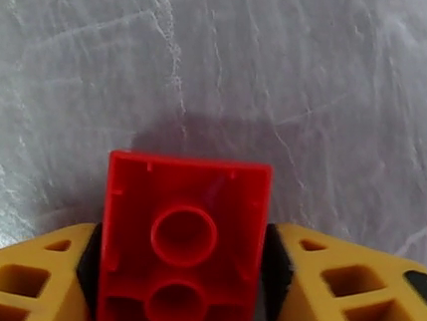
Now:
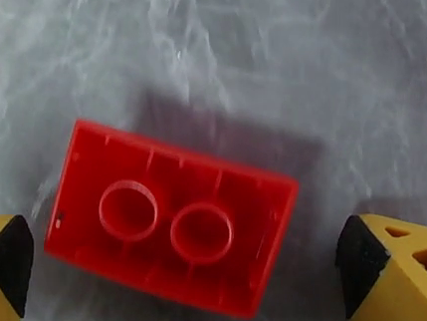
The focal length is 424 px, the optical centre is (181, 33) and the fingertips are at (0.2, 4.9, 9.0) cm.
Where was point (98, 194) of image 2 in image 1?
out of view
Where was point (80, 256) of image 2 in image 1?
out of view
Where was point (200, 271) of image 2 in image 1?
out of view
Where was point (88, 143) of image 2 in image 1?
out of view
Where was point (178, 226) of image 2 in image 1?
out of view
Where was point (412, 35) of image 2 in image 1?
[23, 3]
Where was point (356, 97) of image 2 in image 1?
out of view
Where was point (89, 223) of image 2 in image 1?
out of view
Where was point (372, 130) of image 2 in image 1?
out of view
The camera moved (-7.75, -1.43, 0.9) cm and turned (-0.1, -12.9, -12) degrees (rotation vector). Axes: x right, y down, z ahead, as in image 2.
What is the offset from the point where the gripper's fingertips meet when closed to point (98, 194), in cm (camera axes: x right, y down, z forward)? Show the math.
In image 1: out of view, so can't triangulate
Depth by eye ≈ 8.3 cm
Right of the camera ≈ -1.8 cm
Down from the camera ≈ 3.4 cm
Offset = (right, down, depth) - fingertips = (-1.8, 3.4, 8.3) - (0.2, 4.9, 9.0) = (-2.0, -1.5, -0.7) cm
Between the fingers? maybe
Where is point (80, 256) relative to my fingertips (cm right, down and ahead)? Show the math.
In image 1: out of view, so can't triangulate
Depth by eye ≈ 7.8 cm
Right of the camera ≈ -2.1 cm
Down from the camera ≈ 4.7 cm
Offset = (right, down, depth) - fingertips = (-2.1, 4.7, 7.8) - (0.2, 4.9, 9.0) = (-2.3, -0.2, -1.2) cm
Between the fingers? maybe
